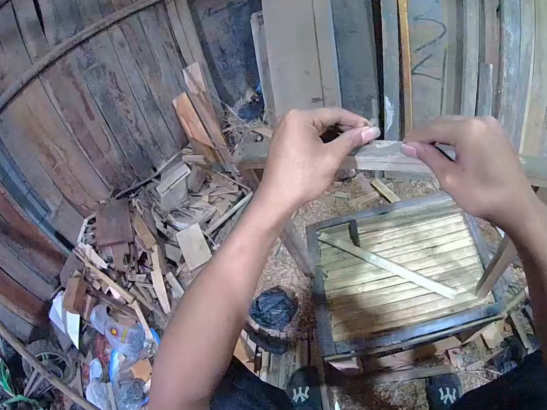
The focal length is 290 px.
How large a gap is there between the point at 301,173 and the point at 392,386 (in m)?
0.734

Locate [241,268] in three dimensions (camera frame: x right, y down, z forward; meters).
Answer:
(-0.031, 0.058, 0.271)

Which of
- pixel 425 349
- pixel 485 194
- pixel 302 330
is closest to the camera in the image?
pixel 485 194

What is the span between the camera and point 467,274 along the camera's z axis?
19.56 inches

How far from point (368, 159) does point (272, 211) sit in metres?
0.119

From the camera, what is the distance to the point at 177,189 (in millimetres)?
1424

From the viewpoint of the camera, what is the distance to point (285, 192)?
0.264 metres

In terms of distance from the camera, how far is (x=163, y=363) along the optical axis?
25.7 centimetres

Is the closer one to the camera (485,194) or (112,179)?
(485,194)

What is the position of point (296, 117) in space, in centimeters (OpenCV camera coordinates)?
(1.8, -8.1, 26.2)

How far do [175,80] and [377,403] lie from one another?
190.4cm

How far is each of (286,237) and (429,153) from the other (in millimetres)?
308

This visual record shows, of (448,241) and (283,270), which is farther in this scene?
(283,270)

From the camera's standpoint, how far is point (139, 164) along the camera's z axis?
1.710 m

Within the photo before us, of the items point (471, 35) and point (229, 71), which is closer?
point (471, 35)

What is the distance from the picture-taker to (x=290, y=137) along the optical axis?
26.2 cm

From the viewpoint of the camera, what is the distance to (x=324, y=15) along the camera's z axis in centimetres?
100.6

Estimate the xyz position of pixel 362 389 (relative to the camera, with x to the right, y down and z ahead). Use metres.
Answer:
(0.237, 0.538, 0.699)

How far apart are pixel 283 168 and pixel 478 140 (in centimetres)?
16.9

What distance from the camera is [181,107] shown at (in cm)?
158.2

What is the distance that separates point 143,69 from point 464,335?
1967mm

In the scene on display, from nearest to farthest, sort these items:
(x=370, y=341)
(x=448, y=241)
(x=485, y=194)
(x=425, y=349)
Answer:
(x=485, y=194) → (x=370, y=341) → (x=448, y=241) → (x=425, y=349)

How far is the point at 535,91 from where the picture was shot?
2.357ft
